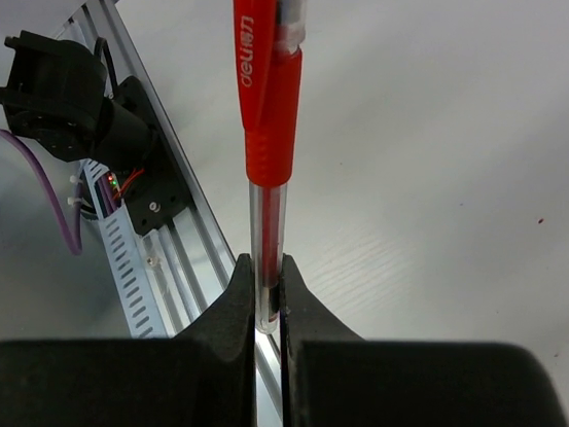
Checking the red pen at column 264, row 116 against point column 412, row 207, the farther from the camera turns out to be point column 412, row 207.
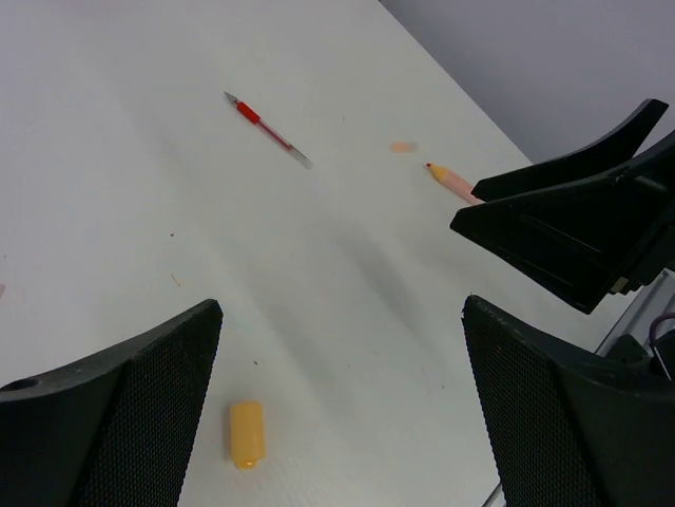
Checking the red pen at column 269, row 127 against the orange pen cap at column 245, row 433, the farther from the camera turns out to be the red pen.
